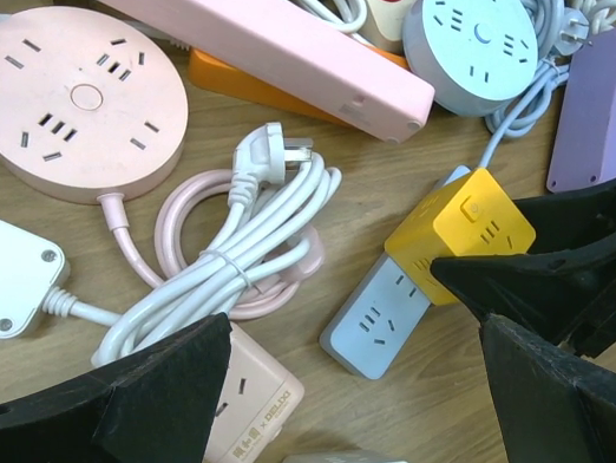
> Nudging the pink adapter sideways with fingers on its left side in the camera's view: toward the gripper or away from the gripper?
Toward the gripper
> If the purple strip at (595,106) and the round pink socket at (82,100) were slid sideways until both sat on one line of sight from the camera, which would block the view of the other, the purple strip at (595,106) or the round pink socket at (82,100)?
The round pink socket
> If a vertical line through the gripper splits the frame and I delete the piece lacking the pink adapter, is it the left or right piece that gets deleted?
Right
> Leave the leftmost of the two items and take the other. Which one gets taken, the round pink socket at (82,100) or the round blue socket at (477,41)?
The round blue socket
> When listing objects in order starting from the image's right edge, does the round blue socket at (477,41) come after or before the gripper?
Before
> If the camera had to dodge the purple strip at (595,106), which way should it dodge, left or right?
Left
